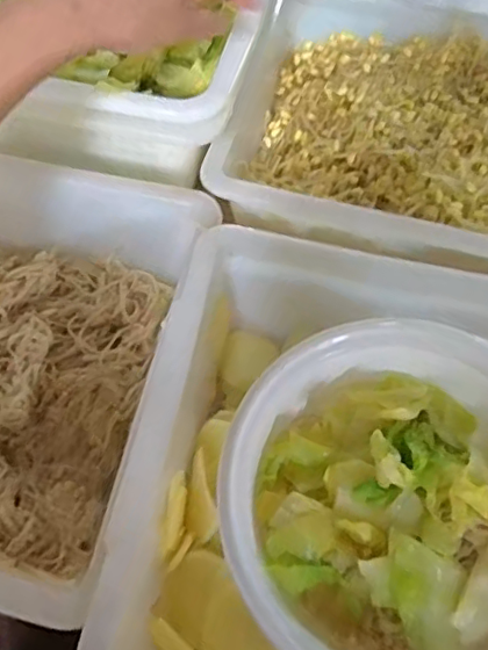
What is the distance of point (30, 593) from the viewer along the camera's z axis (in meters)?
0.34

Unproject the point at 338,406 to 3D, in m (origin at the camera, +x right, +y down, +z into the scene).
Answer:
(0.046, 0.039, 0.337)

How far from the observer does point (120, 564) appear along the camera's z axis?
0.34 m

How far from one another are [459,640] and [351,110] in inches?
16.32

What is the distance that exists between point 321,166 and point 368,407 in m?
0.28

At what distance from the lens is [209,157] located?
47.1 cm

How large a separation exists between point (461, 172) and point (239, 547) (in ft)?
1.13

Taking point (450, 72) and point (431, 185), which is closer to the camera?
point (431, 185)

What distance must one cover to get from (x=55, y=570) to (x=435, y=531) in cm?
21.7

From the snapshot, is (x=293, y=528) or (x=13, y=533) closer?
(x=293, y=528)

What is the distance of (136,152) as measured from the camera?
474 millimetres

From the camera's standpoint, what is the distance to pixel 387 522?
0.31m

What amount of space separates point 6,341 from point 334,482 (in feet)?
0.83

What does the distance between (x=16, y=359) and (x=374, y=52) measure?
41.1 centimetres

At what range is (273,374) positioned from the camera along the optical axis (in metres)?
0.32

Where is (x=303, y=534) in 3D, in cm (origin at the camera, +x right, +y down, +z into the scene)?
(2.5, 9.1, 30.4)

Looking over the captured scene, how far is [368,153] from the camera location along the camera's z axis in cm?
53.5

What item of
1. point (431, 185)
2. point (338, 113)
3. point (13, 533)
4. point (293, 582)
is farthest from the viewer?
point (338, 113)

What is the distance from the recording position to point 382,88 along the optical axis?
56.1cm

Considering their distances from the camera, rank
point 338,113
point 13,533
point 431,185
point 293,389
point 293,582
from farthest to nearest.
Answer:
point 338,113 → point 431,185 → point 13,533 → point 293,389 → point 293,582

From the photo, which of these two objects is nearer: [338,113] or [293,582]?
[293,582]

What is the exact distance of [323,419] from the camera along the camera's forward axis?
338mm

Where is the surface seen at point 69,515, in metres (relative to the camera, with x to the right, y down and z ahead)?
(-0.107, 0.113, 0.407)
